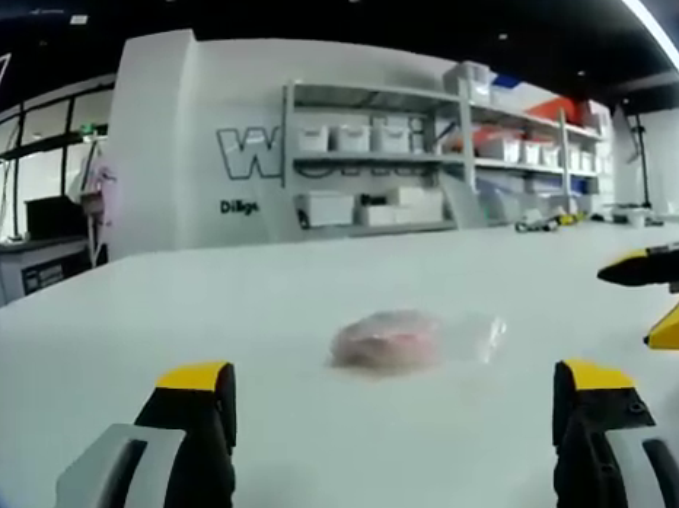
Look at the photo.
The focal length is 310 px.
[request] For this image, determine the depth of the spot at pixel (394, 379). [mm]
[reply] roughly 204 mm
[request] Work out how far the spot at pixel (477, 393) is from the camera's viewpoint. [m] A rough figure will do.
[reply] roughly 0.17 m
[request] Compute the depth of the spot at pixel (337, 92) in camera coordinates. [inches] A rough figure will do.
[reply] roughly 96 in
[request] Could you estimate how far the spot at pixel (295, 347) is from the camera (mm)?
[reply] roughly 267 mm
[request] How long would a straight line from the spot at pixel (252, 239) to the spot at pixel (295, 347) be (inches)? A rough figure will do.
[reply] roughly 108 in
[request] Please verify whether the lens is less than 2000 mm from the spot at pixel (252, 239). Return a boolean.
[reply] false
